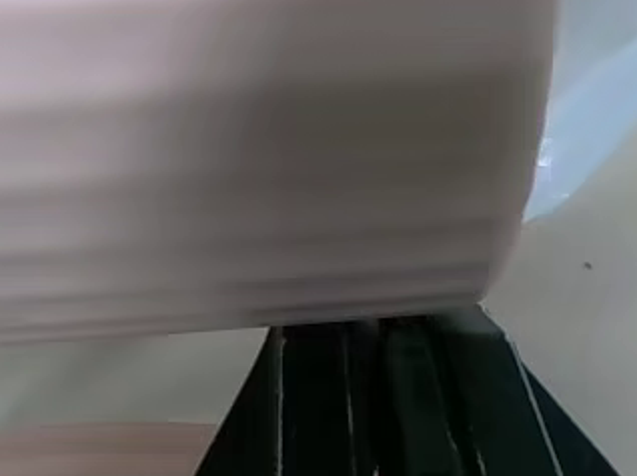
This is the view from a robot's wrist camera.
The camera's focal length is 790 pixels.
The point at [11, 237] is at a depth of 6 cm.
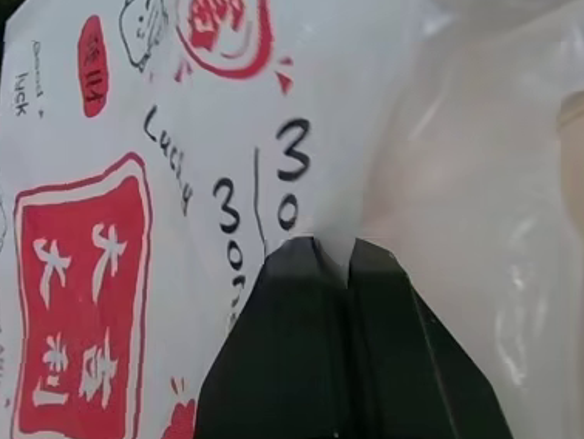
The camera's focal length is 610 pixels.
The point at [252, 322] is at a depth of 7 cm.
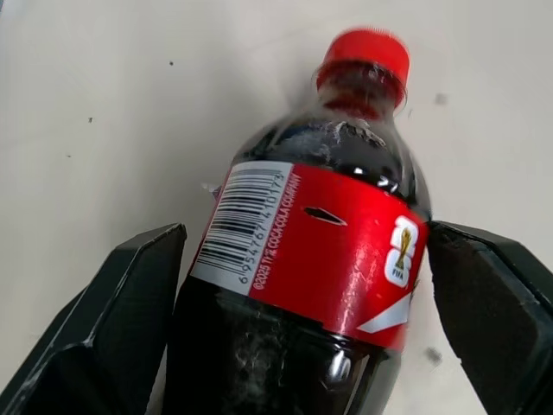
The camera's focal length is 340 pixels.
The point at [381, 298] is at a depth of 7 cm.
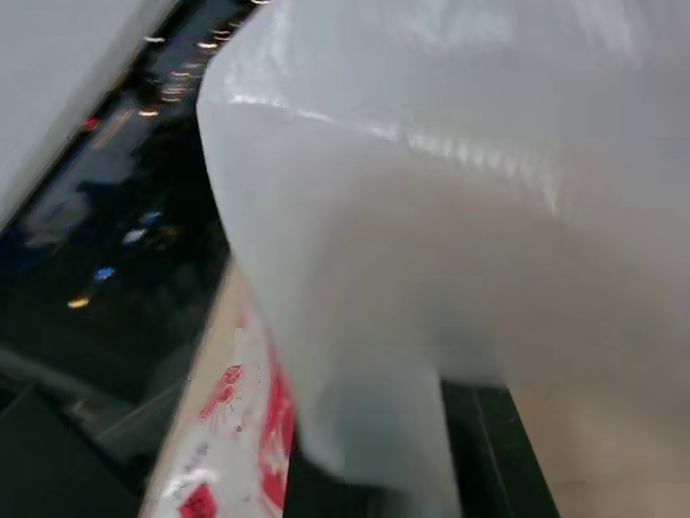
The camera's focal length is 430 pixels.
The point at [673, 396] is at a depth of 11 cm.
